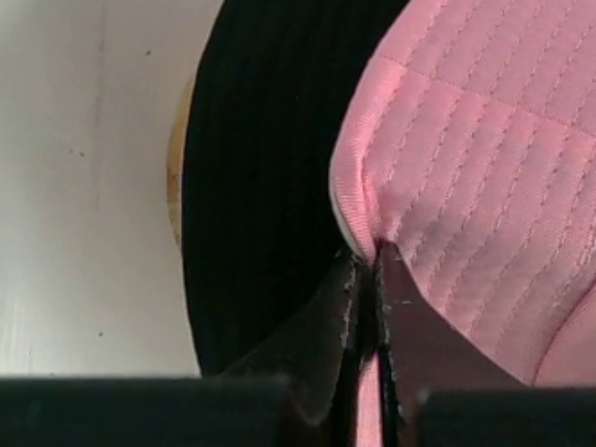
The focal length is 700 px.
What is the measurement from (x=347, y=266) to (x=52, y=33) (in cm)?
16.0

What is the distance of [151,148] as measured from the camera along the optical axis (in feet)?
0.88

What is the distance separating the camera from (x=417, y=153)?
0.16m

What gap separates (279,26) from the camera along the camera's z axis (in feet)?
0.50

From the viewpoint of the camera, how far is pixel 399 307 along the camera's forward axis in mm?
105

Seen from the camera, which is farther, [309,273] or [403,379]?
[309,273]

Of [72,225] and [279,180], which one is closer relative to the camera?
[279,180]

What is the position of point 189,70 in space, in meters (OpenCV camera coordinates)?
(-0.043, -0.061, 0.278)

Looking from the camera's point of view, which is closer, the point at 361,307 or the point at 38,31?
the point at 361,307

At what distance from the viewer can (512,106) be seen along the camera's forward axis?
0.16 metres

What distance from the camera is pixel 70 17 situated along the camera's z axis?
0.802 ft

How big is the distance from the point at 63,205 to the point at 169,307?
5.8 cm

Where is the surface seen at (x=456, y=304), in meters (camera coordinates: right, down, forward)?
(0.037, 0.019, 0.164)

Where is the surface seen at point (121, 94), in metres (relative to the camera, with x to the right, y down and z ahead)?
(-0.064, -0.048, 0.259)

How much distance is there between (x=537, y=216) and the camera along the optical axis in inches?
6.51

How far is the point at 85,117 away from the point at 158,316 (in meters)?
0.08

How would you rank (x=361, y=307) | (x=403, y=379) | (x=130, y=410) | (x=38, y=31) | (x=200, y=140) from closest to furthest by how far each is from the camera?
1. (x=130, y=410)
2. (x=403, y=379)
3. (x=361, y=307)
4. (x=200, y=140)
5. (x=38, y=31)

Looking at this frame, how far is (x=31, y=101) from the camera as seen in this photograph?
23.7 centimetres

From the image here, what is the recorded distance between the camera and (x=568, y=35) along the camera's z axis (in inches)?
6.48

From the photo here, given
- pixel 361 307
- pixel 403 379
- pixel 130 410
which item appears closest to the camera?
pixel 130 410

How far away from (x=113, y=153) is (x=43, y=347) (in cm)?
7.0

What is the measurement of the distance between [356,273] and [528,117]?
0.223 feet
